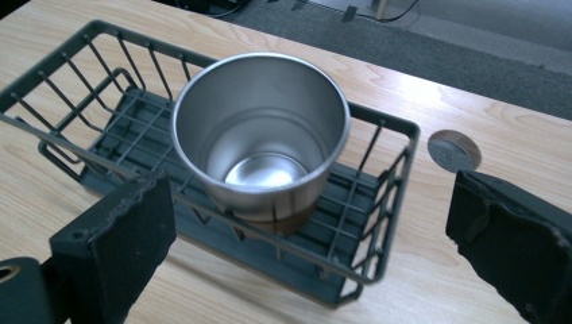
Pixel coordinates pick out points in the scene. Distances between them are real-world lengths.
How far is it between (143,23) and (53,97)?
14.1cm

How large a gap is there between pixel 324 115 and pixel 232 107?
53 mm

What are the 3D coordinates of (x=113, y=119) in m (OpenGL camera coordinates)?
(-0.146, 0.036, -0.248)

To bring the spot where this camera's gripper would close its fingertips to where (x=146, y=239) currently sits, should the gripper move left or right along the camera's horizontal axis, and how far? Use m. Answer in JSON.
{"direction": "left", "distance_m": 0.044}

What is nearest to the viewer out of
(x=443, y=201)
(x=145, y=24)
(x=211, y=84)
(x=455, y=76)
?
(x=211, y=84)

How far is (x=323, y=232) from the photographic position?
209 mm

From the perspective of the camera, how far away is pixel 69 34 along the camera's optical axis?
1.172ft

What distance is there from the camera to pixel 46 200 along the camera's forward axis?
24.7cm

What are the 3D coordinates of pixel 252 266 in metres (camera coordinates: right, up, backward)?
(-0.023, -0.075, -0.210)

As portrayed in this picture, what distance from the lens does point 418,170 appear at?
0.868 feet

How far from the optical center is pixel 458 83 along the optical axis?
3.908 ft

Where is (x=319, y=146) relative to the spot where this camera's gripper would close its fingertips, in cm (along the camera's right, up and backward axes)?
(1.1, 1.5, -6.0)

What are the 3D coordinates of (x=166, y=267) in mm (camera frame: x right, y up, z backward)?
(-89, -80, -220)

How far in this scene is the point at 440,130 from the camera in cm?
28.8

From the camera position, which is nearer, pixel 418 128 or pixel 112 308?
pixel 112 308

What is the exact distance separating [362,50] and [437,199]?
46.20 inches

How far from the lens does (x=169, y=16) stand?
376mm

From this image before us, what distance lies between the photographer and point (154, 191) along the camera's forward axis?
0.078 meters

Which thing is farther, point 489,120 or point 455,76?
point 455,76

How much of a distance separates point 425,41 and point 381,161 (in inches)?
51.20

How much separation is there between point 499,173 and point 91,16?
1.641ft

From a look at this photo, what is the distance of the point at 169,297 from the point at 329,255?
0.119 meters

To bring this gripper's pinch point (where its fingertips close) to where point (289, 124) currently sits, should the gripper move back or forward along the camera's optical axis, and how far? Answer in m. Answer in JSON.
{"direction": "forward", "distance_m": 0.067}

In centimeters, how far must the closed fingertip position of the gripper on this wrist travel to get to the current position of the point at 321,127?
5.9

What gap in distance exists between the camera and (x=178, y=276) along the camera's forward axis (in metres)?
0.218

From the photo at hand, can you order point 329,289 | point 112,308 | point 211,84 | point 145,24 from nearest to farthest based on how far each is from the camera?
point 112,308 < point 211,84 < point 329,289 < point 145,24

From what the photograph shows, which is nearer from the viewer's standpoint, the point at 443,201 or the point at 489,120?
the point at 443,201
